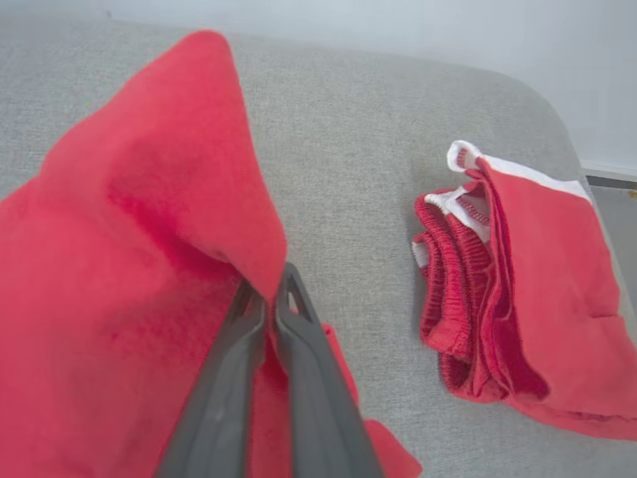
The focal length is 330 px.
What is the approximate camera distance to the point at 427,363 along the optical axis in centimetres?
20.1

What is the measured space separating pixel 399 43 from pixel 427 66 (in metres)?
0.147

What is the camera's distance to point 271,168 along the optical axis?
221mm

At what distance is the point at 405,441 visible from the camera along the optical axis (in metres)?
0.181

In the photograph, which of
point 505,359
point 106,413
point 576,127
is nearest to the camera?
point 106,413

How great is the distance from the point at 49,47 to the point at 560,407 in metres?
0.404

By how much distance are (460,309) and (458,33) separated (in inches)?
15.64

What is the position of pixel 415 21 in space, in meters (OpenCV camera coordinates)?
(0.114, -0.260, 0.418)

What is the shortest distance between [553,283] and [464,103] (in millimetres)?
183

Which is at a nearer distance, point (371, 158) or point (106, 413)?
point (106, 413)

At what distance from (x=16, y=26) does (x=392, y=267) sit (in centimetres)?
33.3

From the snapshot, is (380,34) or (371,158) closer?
(371,158)

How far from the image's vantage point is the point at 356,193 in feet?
0.761

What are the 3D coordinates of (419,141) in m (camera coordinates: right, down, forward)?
(0.078, -0.076, 0.270)

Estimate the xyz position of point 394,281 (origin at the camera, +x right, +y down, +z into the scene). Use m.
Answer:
(0.048, 0.028, 0.214)

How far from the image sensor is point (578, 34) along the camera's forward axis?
0.448 metres

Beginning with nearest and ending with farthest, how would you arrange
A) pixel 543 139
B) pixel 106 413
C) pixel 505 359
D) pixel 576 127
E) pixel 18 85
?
pixel 106 413, pixel 505 359, pixel 18 85, pixel 543 139, pixel 576 127

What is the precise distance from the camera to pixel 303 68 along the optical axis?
0.274 m

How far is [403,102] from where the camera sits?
0.940 ft

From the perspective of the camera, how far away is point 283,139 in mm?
234

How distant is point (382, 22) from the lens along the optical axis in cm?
41.5

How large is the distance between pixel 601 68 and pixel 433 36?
260mm

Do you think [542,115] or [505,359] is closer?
[505,359]
